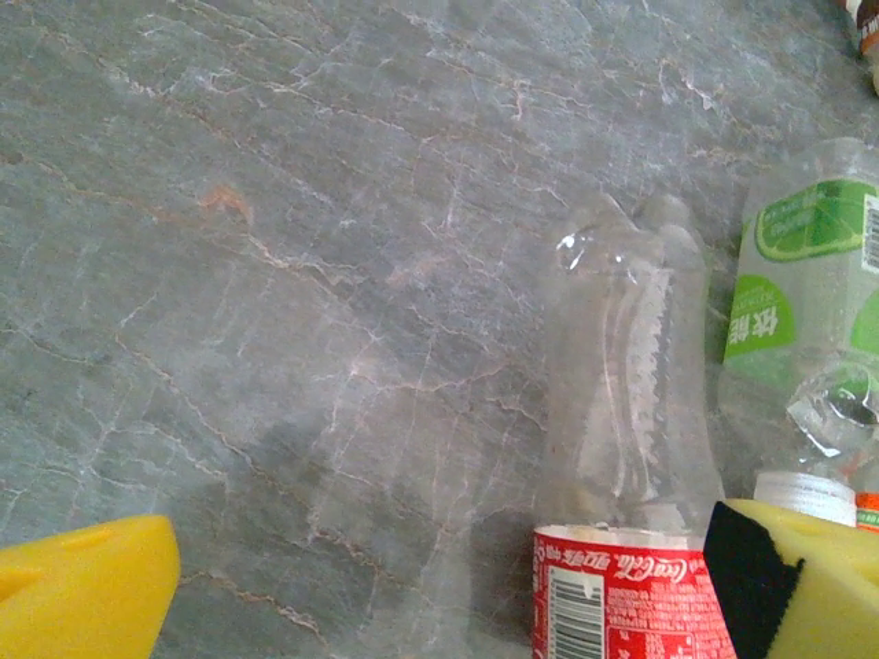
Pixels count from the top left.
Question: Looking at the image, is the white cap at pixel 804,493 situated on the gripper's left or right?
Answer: Confirmed: right.

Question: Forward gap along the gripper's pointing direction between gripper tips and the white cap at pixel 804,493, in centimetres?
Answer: Approximately 8.4 cm.

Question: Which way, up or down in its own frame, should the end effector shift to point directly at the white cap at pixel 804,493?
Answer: Move down.

